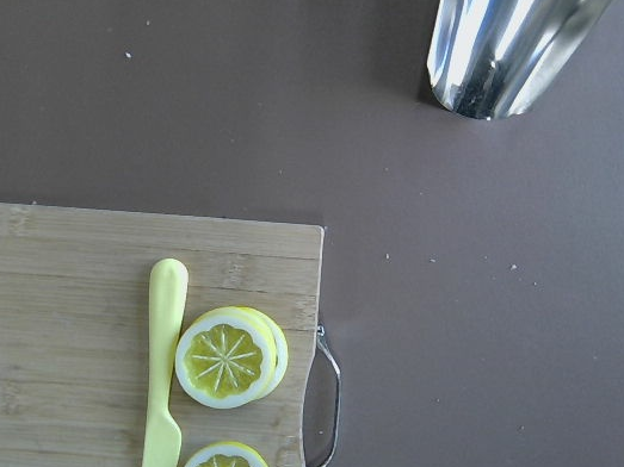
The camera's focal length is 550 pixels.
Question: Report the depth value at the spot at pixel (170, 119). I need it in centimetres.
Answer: 35.0 centimetres

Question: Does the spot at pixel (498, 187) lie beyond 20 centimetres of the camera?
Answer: yes

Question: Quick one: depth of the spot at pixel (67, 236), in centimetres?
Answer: 33.6 centimetres

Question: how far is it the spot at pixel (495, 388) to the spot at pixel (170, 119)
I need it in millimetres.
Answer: 273 millimetres

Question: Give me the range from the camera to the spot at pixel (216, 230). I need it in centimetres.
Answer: 33.7 centimetres

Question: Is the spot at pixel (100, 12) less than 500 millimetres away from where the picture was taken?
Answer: yes

